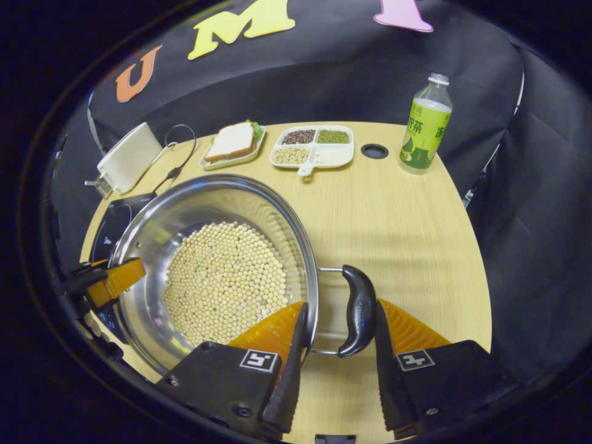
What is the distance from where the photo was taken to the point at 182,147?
21.42 inches

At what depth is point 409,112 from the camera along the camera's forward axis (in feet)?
1.51

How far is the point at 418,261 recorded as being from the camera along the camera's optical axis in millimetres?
212

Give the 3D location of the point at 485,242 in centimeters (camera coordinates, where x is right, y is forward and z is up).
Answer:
(77.9, 54.0, -9.3)

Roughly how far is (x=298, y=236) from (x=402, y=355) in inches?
4.67

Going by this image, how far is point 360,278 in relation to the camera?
132 mm

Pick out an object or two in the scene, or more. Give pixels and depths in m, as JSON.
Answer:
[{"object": "round wooden table", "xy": [395, 228], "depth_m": 0.249}, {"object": "green bottle", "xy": [423, 132], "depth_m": 0.226}, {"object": "pot", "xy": [210, 197], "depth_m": 0.231}]

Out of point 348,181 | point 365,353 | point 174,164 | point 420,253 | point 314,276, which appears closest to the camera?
point 314,276

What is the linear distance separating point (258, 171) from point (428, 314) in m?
0.39

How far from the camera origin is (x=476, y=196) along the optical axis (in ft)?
2.03

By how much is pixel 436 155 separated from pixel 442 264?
0.29m

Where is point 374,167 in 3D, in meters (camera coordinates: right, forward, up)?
(0.141, 0.331, 0.116)

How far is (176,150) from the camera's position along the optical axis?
537mm

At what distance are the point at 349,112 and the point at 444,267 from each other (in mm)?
563

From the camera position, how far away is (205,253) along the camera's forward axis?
242mm

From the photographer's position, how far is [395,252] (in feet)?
0.75

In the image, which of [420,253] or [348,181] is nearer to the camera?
[420,253]

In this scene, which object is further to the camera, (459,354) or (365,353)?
(365,353)
